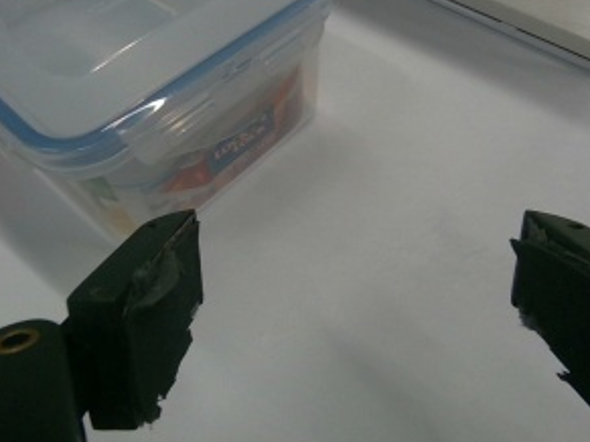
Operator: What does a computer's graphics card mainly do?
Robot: It renders the images that are shown on the screen.
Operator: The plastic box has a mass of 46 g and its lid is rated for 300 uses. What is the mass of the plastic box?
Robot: The plastic box has a mass of 46 g.
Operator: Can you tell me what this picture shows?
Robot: A clear plastic box with a blue-edged lid sits on a white surface, with two dark, worn gripper fingers in the foreground.
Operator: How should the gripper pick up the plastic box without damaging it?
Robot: Grip it gently by opposite sides and keep it level while lifting.
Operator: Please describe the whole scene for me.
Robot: Two dark gripper fingers with ragged edges reach in from the left and right over a plain white surface. A see-through plastic box with blue trim on its lid and a colourful label is at the upper left. Part of a pale object with a dark line along its edge shows in the upper right corner.
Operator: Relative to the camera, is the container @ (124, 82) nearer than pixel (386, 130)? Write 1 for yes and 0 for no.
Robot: 1
